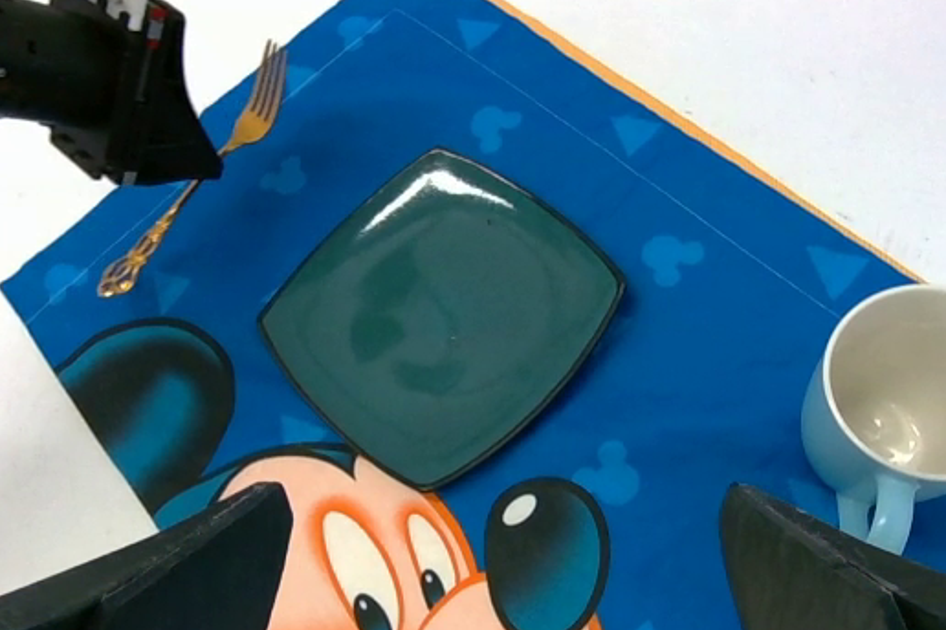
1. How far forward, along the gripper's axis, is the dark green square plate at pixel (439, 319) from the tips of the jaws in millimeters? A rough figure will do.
About 237 mm.
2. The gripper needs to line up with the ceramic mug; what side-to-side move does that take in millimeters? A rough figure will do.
Close to 205 mm right.
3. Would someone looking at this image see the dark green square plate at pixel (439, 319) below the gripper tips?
No.
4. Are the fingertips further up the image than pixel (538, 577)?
Yes.
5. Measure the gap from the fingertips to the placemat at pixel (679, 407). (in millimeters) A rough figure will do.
About 268 mm straight-line.
